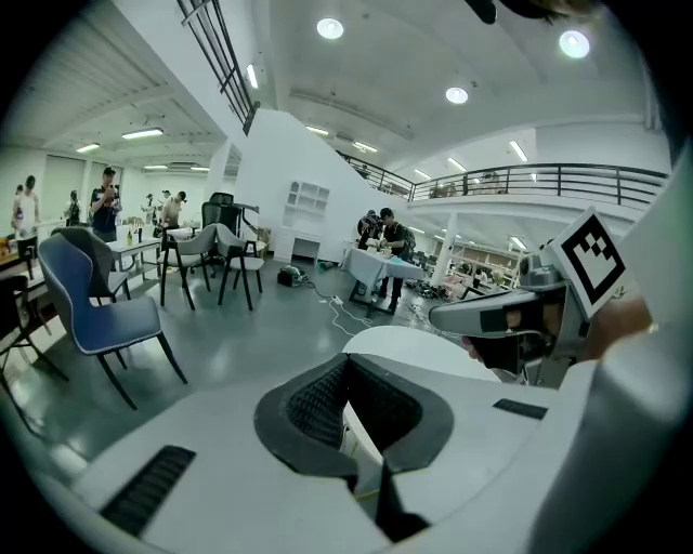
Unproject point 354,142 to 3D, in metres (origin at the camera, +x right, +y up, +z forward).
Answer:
(0.452, 6.748, 7.075)

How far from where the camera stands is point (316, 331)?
155.2cm

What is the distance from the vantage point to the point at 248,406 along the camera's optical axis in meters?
0.687

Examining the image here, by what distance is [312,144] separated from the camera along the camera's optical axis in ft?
11.325

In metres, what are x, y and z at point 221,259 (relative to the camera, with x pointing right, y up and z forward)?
(-2.163, 0.262, 2.466)

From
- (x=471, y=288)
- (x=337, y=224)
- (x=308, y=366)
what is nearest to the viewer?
(x=308, y=366)

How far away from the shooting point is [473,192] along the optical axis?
13.325ft

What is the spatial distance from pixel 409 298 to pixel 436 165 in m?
7.583

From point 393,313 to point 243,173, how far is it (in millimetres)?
4478

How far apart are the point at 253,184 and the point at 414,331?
14.561ft

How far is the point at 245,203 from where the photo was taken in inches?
136.37

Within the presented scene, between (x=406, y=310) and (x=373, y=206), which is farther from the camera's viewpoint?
(x=373, y=206)

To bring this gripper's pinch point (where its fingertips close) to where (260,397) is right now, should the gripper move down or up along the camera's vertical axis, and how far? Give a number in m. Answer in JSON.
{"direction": "down", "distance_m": 0.667}

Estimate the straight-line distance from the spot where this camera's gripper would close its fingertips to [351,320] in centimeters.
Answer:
186.9

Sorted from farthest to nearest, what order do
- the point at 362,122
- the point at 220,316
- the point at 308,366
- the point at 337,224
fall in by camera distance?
the point at 362,122 > the point at 337,224 > the point at 220,316 > the point at 308,366

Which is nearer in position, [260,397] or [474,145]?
[260,397]

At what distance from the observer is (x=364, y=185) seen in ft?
13.920

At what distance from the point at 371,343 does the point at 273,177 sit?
4.321 m

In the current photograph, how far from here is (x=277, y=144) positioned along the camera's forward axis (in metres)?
3.232

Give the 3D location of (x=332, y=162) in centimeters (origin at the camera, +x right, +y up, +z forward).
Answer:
(-32.8, 286.5, 374.8)

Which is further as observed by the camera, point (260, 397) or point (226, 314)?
point (226, 314)

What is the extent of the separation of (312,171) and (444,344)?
4381 millimetres

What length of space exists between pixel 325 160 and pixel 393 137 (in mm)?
4855

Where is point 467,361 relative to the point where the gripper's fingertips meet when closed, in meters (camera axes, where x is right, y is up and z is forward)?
(0.418, -0.256, 0.351)

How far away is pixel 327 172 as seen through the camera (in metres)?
3.787

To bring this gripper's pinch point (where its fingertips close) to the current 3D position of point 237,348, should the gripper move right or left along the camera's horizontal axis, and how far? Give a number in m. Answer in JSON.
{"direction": "left", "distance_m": 0.824}

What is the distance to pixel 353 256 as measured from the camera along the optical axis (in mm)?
2202
